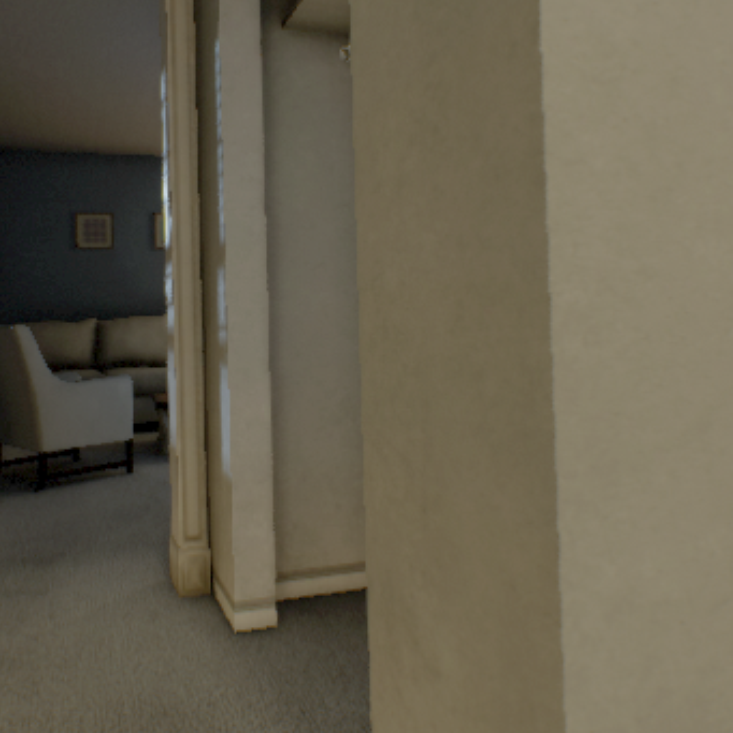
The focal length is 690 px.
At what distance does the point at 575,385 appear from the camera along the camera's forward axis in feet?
2.26

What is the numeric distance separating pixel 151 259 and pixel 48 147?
1.37 meters

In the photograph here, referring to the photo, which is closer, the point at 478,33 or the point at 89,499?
the point at 478,33

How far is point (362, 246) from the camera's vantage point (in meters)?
1.04

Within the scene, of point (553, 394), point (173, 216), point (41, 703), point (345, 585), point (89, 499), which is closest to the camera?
point (553, 394)

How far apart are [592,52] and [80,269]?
6106mm

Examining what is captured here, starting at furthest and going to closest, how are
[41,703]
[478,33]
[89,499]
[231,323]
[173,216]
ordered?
[89,499], [173,216], [231,323], [41,703], [478,33]

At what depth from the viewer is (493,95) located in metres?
0.73

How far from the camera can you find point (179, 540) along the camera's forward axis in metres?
2.15

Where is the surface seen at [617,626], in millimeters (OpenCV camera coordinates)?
(227, 240, 720)

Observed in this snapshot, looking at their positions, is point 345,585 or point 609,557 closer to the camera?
point 609,557

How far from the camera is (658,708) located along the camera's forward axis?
0.74 meters

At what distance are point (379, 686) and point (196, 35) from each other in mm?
1944

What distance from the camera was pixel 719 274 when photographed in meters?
0.76

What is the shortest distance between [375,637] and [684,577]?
0.48 meters

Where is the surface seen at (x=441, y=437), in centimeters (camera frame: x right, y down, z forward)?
(8, 8, 87)

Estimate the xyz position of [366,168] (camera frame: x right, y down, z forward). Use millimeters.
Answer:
(-5, -296, 1011)

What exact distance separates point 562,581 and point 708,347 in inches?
10.9

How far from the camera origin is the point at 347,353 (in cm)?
222

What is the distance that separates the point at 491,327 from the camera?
0.76m

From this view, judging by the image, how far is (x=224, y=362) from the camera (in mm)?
1931

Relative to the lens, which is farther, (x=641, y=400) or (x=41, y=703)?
(x=41, y=703)

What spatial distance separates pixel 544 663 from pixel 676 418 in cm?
27
